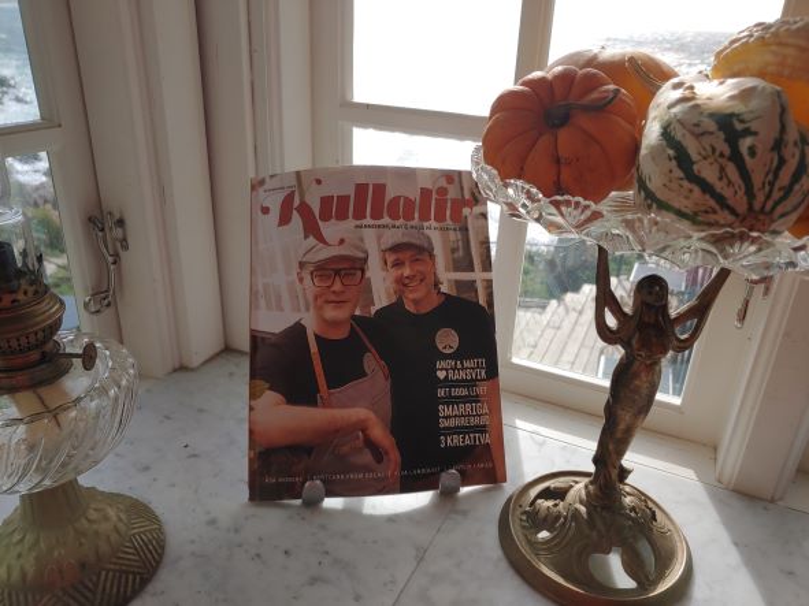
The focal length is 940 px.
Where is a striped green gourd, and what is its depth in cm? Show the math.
Position in the image: (723, 156)
Endpoints: (644, 129), (808, 186)
Size in pixels = sqrt((808 - 644)**2 + (186 - 129)**2) = 174 px
Physical size ~ 10.7 cm
Distance from the camera = focal length * physical size / size in pixels = 940 * 10.7 / 174 = 57.8 cm
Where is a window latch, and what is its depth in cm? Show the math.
Position in the image: (108, 257)
Endpoints: (96, 315), (111, 214)
Size in pixels = sqrt((111 - 96)**2 + (315 - 214)**2) = 102 px
Physical size ~ 10.5 cm
Distance from the camera = focal length * physical size / size in pixels = 940 * 10.5 / 102 = 96.8 cm
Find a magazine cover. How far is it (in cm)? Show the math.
Position in the image: (371, 334)
Endpoints: (368, 167), (374, 493)
Size in pixels = sqrt((374 - 368)**2 + (493 - 167)**2) = 326 px
Physical size ~ 29.2 cm
Distance from the camera = focal length * physical size / size in pixels = 940 * 29.2 / 326 = 84.2 cm
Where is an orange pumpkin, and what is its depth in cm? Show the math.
Position in the image: (563, 133)
Endpoints: (486, 126), (637, 140)
Size in pixels = sqrt((637 - 486)**2 + (140 - 126)**2) = 152 px
Physical size ~ 10.3 cm
Distance from the camera = focal length * physical size / size in pixels = 940 * 10.3 / 152 = 63.7 cm
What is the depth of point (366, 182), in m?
0.837
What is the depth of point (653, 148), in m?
0.592
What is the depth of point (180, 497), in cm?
86.1
